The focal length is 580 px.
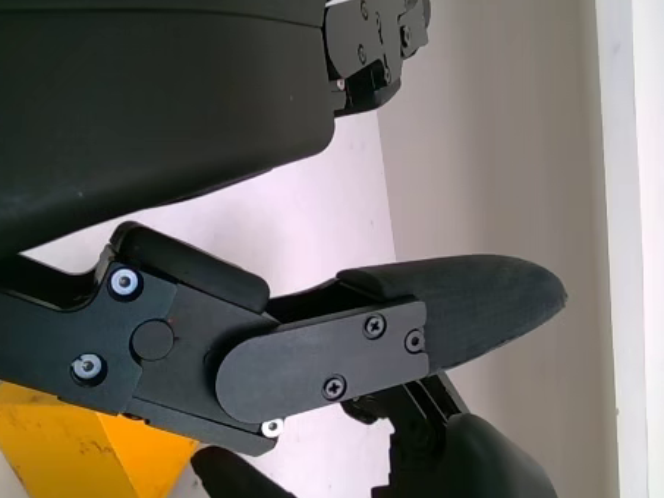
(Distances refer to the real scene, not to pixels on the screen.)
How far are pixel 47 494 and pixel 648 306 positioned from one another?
598 millimetres

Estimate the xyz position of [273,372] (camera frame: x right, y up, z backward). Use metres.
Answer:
(-0.009, -0.018, -0.085)

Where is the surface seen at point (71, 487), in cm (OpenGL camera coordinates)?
(-7.9, -7.2, -16.4)

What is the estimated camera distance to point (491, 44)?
1.782ft

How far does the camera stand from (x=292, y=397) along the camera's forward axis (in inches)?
3.43

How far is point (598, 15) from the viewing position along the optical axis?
0.492 m

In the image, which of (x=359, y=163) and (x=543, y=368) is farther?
(x=543, y=368)

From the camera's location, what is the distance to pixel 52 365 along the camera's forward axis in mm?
73

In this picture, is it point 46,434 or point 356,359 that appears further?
point 46,434

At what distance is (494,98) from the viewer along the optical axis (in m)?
0.556

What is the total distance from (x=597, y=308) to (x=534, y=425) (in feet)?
0.524

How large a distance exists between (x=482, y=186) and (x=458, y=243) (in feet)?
0.208

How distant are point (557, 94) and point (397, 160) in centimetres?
15.3

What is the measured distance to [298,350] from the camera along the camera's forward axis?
86 mm

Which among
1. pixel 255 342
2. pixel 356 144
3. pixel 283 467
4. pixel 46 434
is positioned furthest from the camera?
pixel 356 144

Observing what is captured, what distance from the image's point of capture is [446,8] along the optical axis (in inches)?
21.28

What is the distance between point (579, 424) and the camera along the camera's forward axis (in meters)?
0.658

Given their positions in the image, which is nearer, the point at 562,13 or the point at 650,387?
the point at 562,13

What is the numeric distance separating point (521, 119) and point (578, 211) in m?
0.105

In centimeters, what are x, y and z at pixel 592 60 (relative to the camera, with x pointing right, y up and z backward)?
(22.3, 16.1, -51.9)

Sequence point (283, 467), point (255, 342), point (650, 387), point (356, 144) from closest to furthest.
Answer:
point (255, 342), point (283, 467), point (356, 144), point (650, 387)

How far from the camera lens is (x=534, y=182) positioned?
57.4cm

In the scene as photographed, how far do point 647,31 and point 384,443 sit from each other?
43.4 cm
